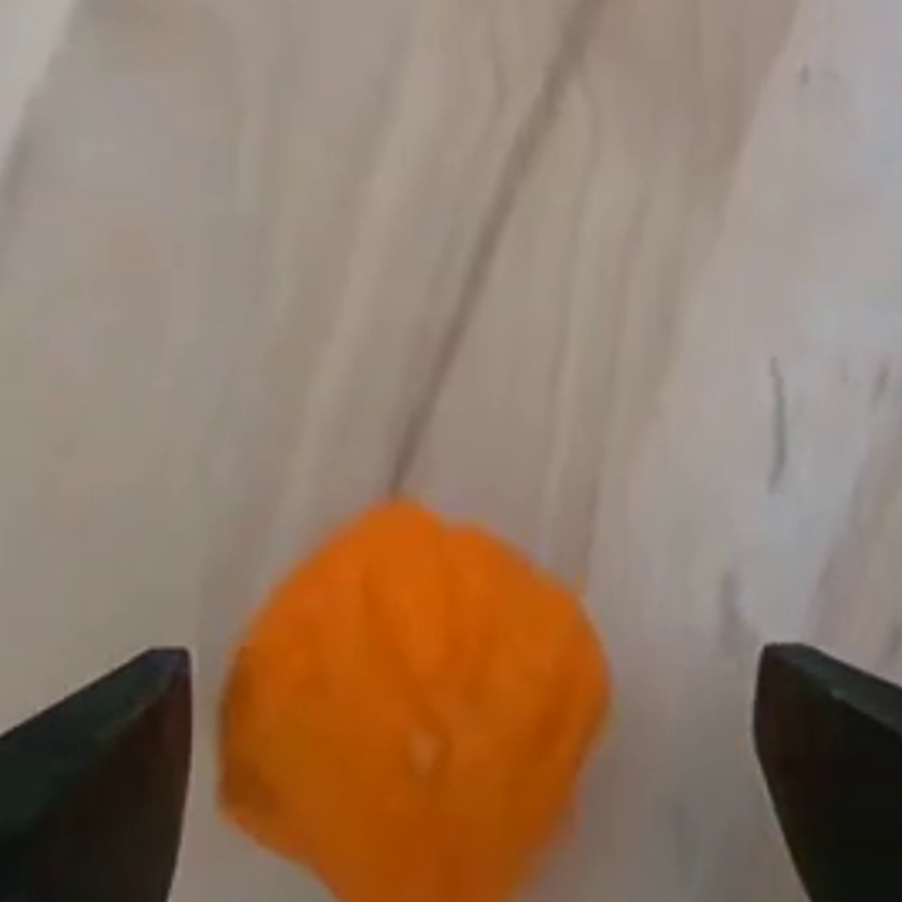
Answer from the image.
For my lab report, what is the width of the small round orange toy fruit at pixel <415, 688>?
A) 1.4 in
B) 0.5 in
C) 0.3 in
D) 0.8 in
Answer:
A)
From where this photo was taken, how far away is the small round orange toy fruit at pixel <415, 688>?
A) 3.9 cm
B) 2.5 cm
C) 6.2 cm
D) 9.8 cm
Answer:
D)
